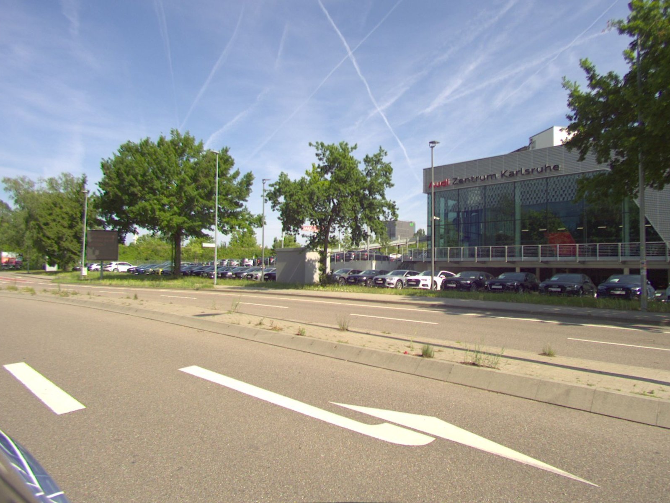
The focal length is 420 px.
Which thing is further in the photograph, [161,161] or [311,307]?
[161,161]

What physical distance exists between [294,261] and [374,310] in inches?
716

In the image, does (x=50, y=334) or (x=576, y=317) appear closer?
(x=50, y=334)

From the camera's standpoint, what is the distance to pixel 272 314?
12099 millimetres

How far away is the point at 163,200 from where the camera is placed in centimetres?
3560

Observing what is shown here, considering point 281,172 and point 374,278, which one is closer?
point 281,172

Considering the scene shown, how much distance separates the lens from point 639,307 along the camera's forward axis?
44.9 ft

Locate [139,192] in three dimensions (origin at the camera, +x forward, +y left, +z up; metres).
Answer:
(35.23, 16.14, 4.73)

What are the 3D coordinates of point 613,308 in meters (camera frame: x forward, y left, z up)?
(14.10, -9.67, -1.92)

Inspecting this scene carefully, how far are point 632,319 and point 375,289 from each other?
14.2 m

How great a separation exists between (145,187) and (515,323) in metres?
34.1

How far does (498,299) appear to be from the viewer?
1730 centimetres

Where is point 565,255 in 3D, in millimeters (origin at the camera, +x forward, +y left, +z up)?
(31595, -17862, -292)

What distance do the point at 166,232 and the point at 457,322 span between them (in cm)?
2924

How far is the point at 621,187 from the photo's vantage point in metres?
17.3

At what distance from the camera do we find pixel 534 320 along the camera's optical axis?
11.6 m

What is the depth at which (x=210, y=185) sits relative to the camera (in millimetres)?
37921

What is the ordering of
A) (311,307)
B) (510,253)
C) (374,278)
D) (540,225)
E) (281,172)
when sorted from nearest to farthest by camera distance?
1. (311,307)
2. (281,172)
3. (374,278)
4. (510,253)
5. (540,225)

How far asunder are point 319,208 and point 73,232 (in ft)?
163

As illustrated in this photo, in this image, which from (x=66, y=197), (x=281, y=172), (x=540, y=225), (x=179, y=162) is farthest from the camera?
(x=66, y=197)

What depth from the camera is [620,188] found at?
17297 millimetres

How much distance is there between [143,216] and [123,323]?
1232 inches

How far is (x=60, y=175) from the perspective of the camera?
230 feet
